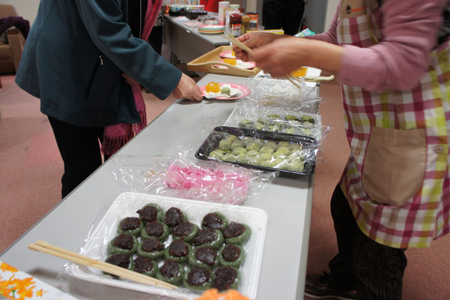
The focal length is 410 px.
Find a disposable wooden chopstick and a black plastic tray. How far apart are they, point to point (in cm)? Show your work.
Disposable wooden chopstick: pixel (97, 264), depth ~ 61.1 cm
Black plastic tray: pixel (260, 135), depth ~ 95.1 cm
Difference across the image ~ 33.8 cm
Depth difference = 95.1 - 61.1 = 34.0 cm
Straight-line distance = sqrt(difference across the image**2 + depth difference**2) = sqrt(33.8**2 + 34.0**2) = 47.9 cm
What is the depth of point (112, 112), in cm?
105.3
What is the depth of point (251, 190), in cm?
79.5
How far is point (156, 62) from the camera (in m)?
0.984
